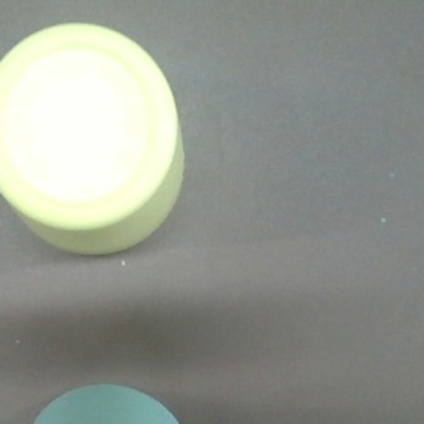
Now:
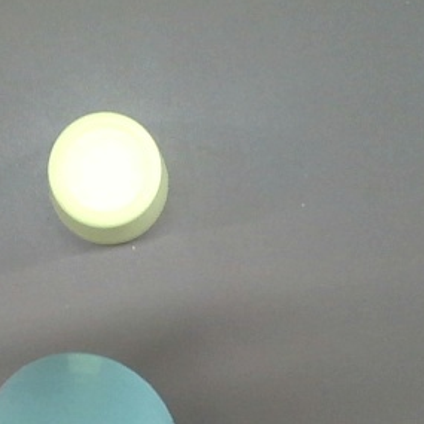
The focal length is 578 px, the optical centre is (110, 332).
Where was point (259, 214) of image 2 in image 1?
[316, 229]
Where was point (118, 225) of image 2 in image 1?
[99, 226]
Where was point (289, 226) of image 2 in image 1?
[359, 250]
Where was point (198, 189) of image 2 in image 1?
[228, 183]
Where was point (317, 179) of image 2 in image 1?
[408, 182]
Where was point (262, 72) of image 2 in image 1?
[342, 11]
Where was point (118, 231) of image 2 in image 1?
[99, 235]
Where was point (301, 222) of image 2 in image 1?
[377, 245]
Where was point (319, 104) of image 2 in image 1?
[423, 69]
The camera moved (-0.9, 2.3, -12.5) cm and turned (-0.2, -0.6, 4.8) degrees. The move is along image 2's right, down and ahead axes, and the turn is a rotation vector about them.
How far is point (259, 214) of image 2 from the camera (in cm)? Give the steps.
Same point in image 1: (316, 229)
Lens distortion: small
Without the rotation = (316, 229) rotated by (0.2, 0.6, -4.8) degrees = (313, 209)
Parallax in x = 313 - 259 = 54 px
Pixels from centre = 313 - 110 = 203 px
Depth = (focal length × move right - pixels from centre × move ahead) / parallax = (578 × (-0.9) - 203 × (-12.5)) / 54 = (-520.2 - (-2537.5)) / 54 = 2017.3 / 54 = 37.4 cm
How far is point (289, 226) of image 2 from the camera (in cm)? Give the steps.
Same point in image 1: (359, 250)
Lens distortion: small
Without the rotation = (359, 250) rotated by (0.2, 0.6, -4.8) degrees = (358, 227)
Parallax in x = 358 - 289 = 69 px
Pixels from centre = 358 - 110 = 248 px
Depth = (focal length × move right - pixels from centre × move ahead) / parallax = (578 × (-0.9) - 248 × (-12.5)) / 69 = (-520.2 - (-3100)) / 69 = 2579.8 / 69 = 37.4 cm
